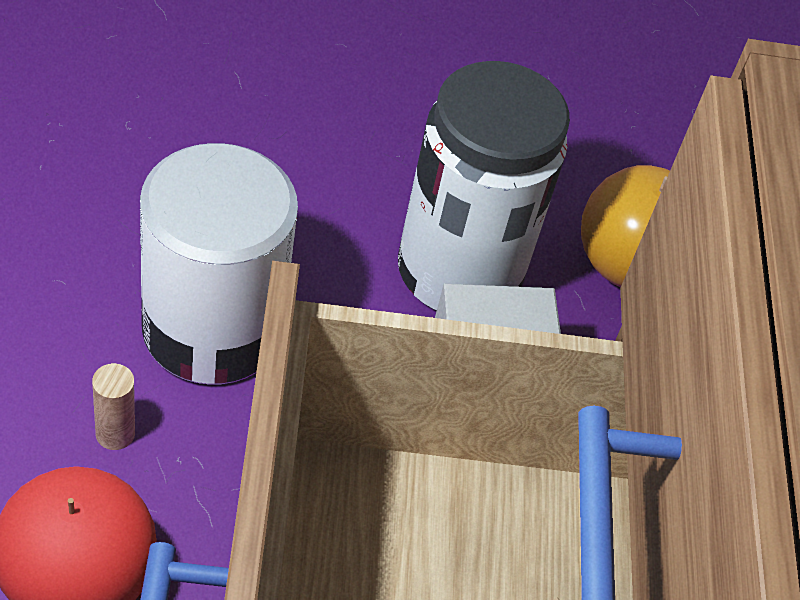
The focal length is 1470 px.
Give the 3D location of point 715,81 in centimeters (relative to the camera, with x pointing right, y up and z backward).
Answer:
(11.4, 7.9, -53.1)

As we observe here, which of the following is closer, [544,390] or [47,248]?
[544,390]

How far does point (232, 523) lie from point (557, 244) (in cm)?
25.9

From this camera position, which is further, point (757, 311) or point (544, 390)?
point (544, 390)

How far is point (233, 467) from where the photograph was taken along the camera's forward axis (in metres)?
0.73

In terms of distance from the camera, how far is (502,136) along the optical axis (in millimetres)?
706

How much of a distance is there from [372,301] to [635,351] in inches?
9.34

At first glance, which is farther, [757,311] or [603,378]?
[603,378]

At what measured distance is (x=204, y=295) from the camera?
692 mm

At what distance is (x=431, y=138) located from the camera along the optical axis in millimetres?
725

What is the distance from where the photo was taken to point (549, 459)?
0.74m

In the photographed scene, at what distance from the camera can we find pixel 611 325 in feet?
2.68

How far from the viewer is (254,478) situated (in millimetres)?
571

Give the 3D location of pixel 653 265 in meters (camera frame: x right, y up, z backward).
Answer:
(0.101, 0.014, -0.583)

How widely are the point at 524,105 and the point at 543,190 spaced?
0.04 m

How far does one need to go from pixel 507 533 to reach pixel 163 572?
0.614 ft

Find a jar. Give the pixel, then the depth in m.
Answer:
(483, 179), 0.712 m

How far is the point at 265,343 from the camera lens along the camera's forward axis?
609 millimetres
